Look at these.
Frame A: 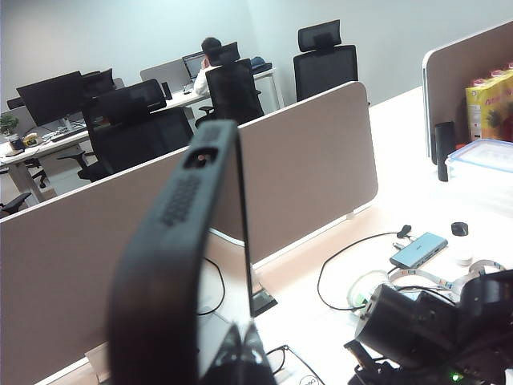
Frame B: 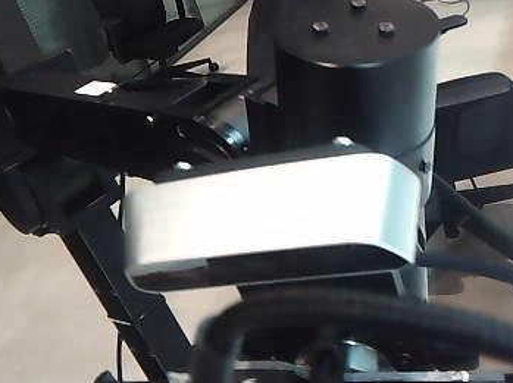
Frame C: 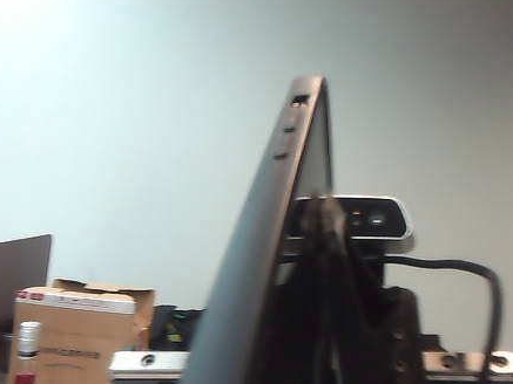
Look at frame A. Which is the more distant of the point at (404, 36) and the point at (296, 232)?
the point at (404, 36)
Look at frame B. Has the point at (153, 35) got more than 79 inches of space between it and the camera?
yes
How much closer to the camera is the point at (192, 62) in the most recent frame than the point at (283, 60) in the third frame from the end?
111.4 inches
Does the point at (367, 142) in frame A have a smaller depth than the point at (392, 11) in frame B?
no
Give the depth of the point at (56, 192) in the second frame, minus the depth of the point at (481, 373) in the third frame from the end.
8.6 inches
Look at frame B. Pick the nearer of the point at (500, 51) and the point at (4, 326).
the point at (4, 326)
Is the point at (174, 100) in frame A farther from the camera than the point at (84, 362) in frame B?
yes
